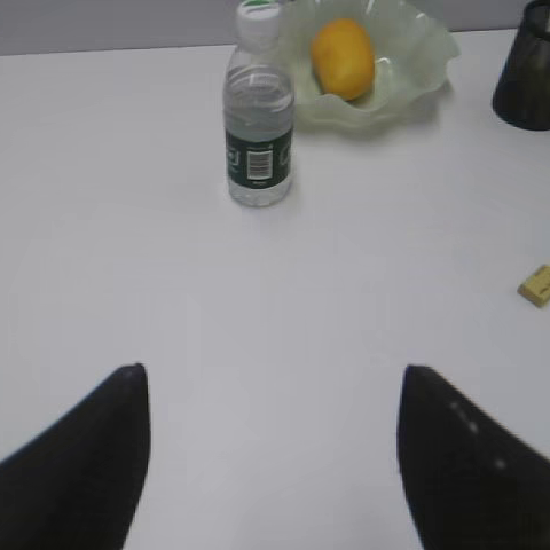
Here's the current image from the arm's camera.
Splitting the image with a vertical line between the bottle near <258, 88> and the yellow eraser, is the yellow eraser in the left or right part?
Right
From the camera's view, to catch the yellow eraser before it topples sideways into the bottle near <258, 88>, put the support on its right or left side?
Left
